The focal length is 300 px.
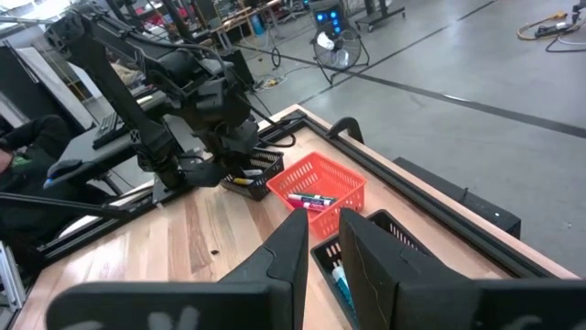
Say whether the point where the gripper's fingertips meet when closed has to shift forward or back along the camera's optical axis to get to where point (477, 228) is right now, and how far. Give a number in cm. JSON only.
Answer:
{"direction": "forward", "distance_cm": 25.1}

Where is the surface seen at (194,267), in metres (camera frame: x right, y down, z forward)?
(-0.169, 0.173, 0.509)

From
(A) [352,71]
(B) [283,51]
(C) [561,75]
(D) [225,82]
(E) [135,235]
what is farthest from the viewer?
(B) [283,51]

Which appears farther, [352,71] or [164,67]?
[352,71]

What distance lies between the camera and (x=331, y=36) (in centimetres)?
345.4

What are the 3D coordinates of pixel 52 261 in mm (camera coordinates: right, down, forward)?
(-564, 223, 689)

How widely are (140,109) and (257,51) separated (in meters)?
4.927

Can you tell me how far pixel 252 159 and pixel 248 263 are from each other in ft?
2.106

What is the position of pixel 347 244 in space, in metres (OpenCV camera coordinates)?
(0.017, 0.024, 0.093)

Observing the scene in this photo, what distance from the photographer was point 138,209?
71.6cm

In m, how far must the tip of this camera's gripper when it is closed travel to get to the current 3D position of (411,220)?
0.357

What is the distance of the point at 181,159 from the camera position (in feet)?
2.443

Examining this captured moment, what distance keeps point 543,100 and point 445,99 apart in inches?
23.65

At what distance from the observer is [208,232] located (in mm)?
573

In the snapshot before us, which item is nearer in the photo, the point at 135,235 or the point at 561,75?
the point at 135,235

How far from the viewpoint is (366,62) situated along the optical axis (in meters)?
3.534

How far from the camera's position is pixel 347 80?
332.4 centimetres

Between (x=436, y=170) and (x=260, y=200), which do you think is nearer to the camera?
(x=260, y=200)

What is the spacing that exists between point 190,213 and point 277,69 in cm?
404.2

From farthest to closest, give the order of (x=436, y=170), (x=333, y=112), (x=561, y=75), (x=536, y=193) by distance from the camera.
(x=333, y=112) > (x=561, y=75) > (x=436, y=170) > (x=536, y=193)

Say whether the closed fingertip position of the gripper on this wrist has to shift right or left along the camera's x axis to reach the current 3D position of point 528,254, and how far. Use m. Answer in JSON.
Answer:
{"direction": "right", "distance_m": 0.245}

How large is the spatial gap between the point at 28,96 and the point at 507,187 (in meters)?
4.566

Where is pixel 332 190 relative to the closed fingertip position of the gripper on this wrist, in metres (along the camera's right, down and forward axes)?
(0.061, 0.024, 0.426)

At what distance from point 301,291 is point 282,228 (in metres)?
0.018

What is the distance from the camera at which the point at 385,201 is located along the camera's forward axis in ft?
1.556

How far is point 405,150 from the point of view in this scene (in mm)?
1978

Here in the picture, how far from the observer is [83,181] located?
3.297 feet
